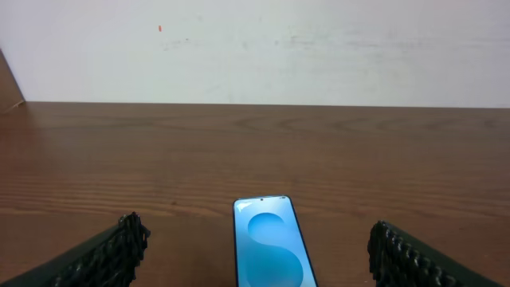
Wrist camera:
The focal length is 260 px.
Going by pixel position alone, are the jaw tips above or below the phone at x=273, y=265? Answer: above
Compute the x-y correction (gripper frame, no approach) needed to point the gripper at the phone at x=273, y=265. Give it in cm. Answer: 1.7cm to the right and 14.9cm down
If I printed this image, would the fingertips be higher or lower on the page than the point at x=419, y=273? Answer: higher
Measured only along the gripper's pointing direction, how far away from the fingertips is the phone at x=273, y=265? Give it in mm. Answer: approximately 106mm
